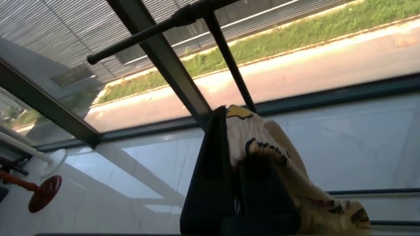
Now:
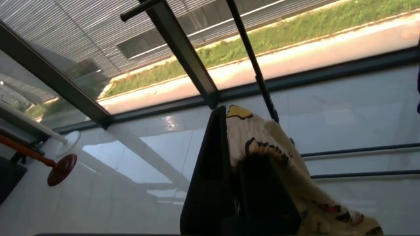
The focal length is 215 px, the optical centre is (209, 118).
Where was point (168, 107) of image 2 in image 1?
[160, 128]
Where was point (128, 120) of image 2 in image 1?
[118, 138]
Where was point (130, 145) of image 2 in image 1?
[118, 167]
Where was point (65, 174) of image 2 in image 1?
[49, 197]
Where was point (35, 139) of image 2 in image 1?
[19, 157]
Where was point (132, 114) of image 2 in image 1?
[121, 132]
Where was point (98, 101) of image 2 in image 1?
[85, 118]
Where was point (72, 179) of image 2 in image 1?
[57, 203]
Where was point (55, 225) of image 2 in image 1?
out of view
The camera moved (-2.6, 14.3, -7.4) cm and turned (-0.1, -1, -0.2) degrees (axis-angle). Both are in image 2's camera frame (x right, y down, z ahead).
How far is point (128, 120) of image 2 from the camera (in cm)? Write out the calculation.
In image 1: (118, 138)
Lens distortion: small
Without the rotation = (118, 138) rotated by (0.1, 1, 0.2) degrees = (122, 137)
Disparity in y = 137 - 120 = 17 px
Pixels from centre = 137 - 118 = 19 px
Depth = (focal length * move down - pixels from centre * move ahead) / disparity = (215 * 14.3 - 19 * (-7.4)) / 17 = (3074.5 - (-140.6)) / 17 = 3215.1 / 17 = 189.1 cm
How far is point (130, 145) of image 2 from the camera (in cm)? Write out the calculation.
In image 1: (118, 167)
Lens distortion: small
Without the rotation = (118, 167) rotated by (0.1, 1, 0.2) degrees = (122, 166)
Disparity in y = 166 - 145 = 21 px
Pixels from centre = 166 - 118 = 48 px
Depth = (focal length * move down - pixels from centre * move ahead) / disparity = (215 * 14.3 - 48 * (-7.4)) / 21 = (3074.5 - (-355.2)) / 21 = 3429.7 / 21 = 163.3 cm
